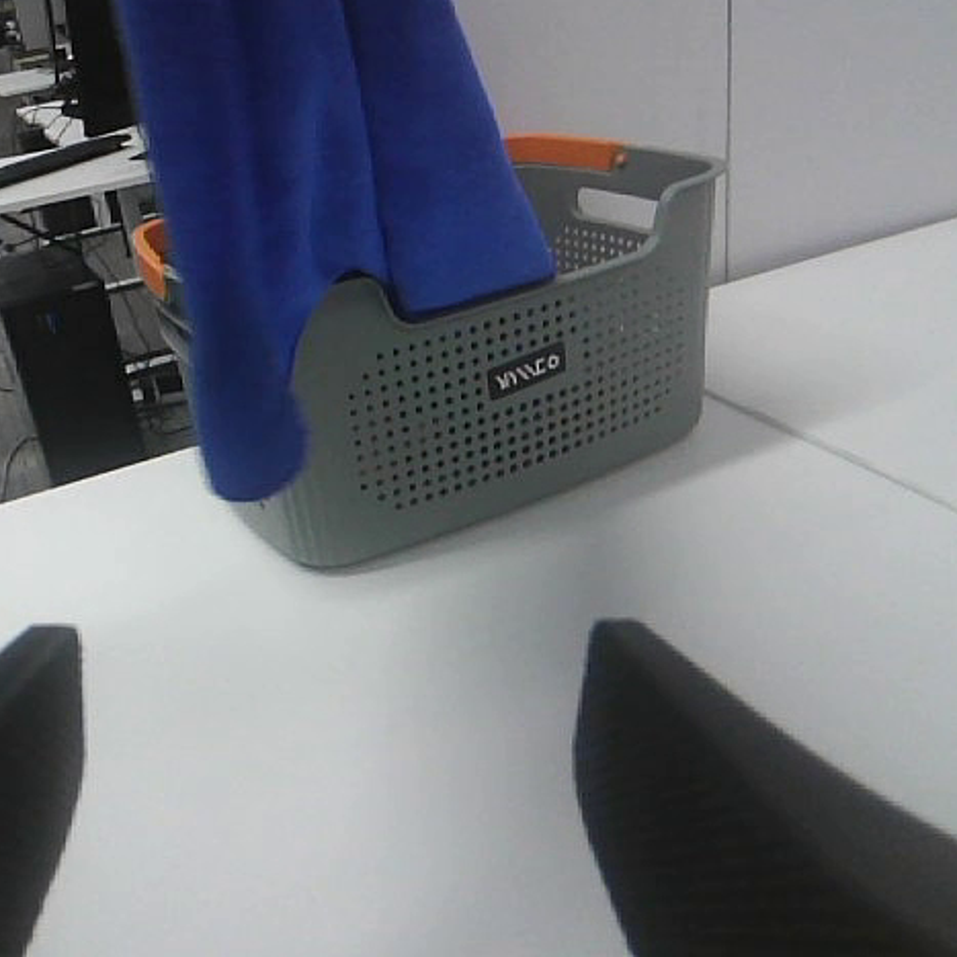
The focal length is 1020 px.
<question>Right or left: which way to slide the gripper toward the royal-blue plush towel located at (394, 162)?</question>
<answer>right</answer>
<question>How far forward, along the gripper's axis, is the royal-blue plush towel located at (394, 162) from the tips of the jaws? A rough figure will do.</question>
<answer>16 inches</answer>
